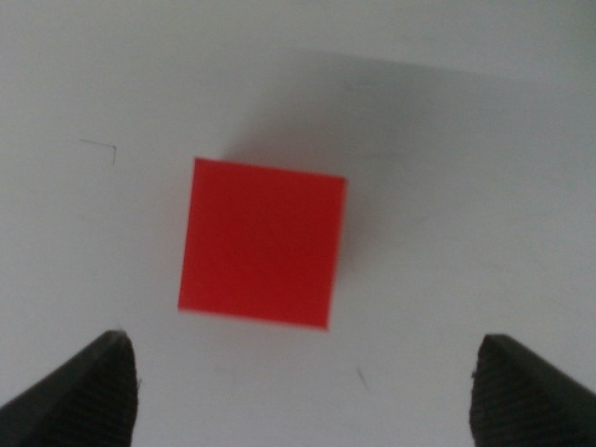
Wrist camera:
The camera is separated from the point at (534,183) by 23.4 cm.
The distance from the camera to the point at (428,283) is 23.4 cm.
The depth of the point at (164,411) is 23.2 cm.
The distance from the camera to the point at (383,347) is 23.5 cm.
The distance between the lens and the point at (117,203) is 22.8 cm.
